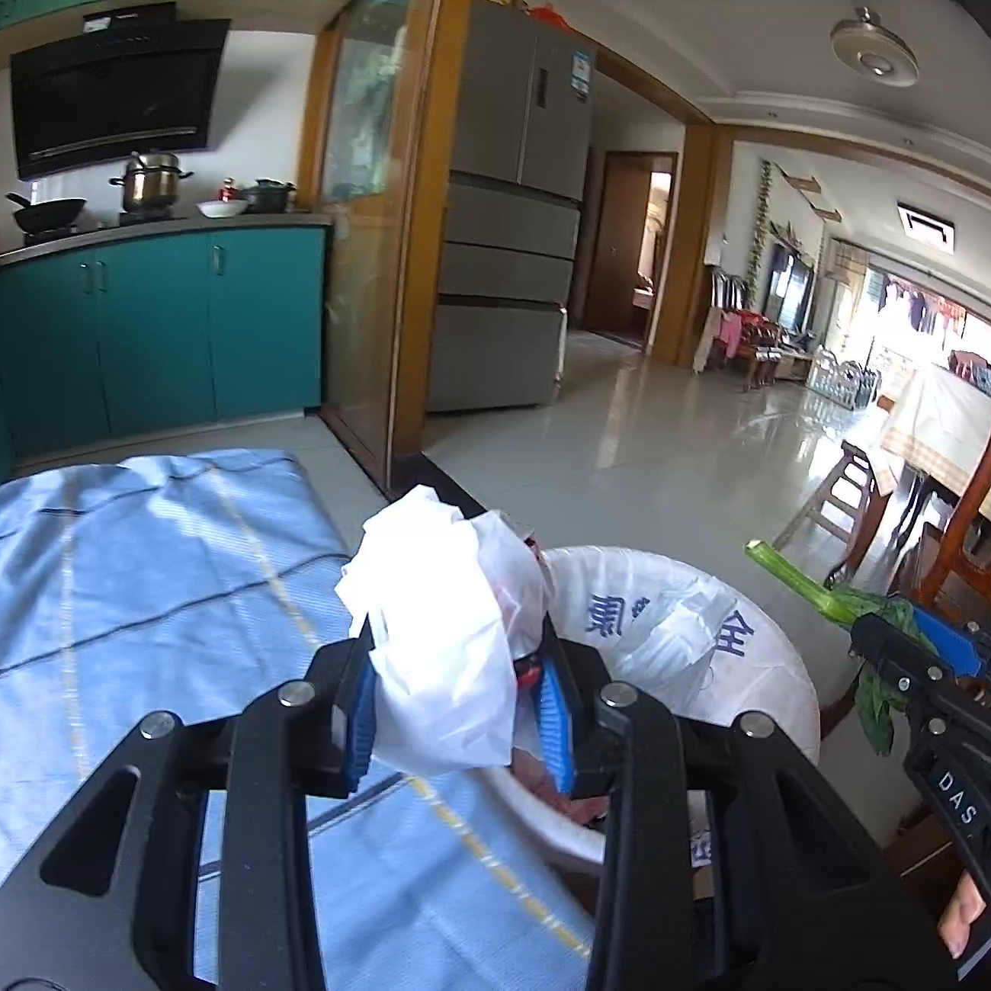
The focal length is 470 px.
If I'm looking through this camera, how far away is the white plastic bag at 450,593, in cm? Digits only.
10.1
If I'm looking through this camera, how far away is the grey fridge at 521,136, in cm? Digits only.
144.8
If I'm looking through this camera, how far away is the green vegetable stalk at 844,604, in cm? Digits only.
13.9
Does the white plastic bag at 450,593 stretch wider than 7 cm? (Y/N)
N
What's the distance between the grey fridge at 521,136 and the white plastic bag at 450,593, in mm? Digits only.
1973
